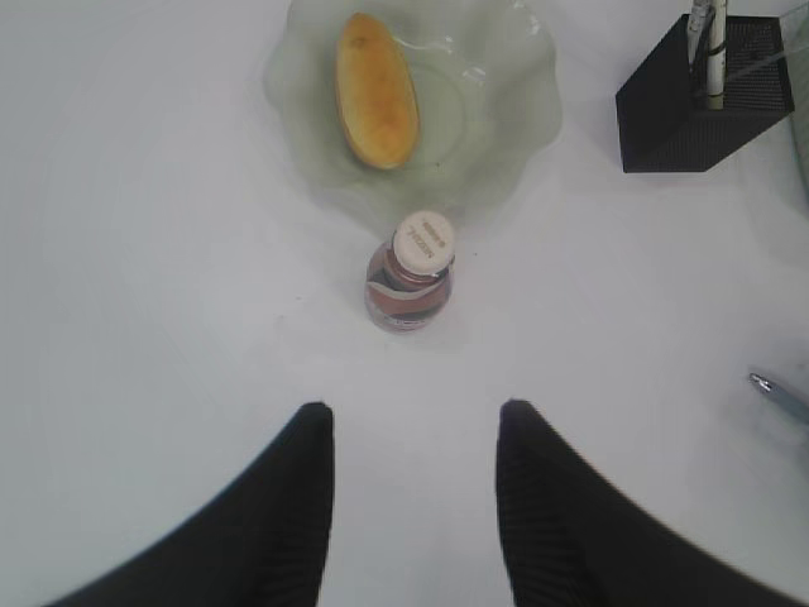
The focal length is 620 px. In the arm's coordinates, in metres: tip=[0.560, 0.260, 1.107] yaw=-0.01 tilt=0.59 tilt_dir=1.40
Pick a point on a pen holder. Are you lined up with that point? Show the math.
Pen holder: at (673, 133)
Spot straight below the gripper: (360, 427)
Offset right in the picture: about 0.215 m
Offset up in the picture: about 0.207 m
Picture right, in the arm's axes = (cos(yaw), sin(yaw)) = (cos(-0.01), sin(-0.01)) = (1.000, -0.010)
Picture up, in the arm's axes = (-sin(yaw), cos(yaw)) = (0.010, 1.000)
Move = offset right * picture right + offset up * picture up = 0.215 * (1.000, -0.010) + 0.207 * (0.010, 1.000) = (0.217, 0.205) m
New position = tip + move = (0.560, 0.260) + (0.217, 0.205) = (0.777, 0.465) m
Length of the move = sqrt(0.217^2 + 0.205^2) = 0.299 m
Lined up (within 0.02 m)? 0.299 >= 0.02, so no
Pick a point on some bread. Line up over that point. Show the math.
Bread: at (377, 106)
Spot straight below the gripper: (360, 427)
Offset right in the picture: about 0.005 m
Offset up in the picture: about 0.221 m
Picture right, in the arm's axes = (cos(yaw), sin(yaw)) = (cos(-0.01), sin(-0.01)) = (1.000, -0.010)
Picture up, in the arm's axes = (-sin(yaw), cos(yaw)) = (0.010, 1.000)
Move = offset right * picture right + offset up * picture up = 0.005 * (1.000, -0.010) + 0.221 * (0.010, 1.000) = (0.007, 0.221) m
New position = tip + move = (0.560, 0.260) + (0.007, 0.221) = (0.567, 0.481) m
Length of the move = sqrt(0.007^2 + 0.221^2) = 0.221 m
Lined up before moving (within 0.02 m)? 0.221 >= 0.02, so no
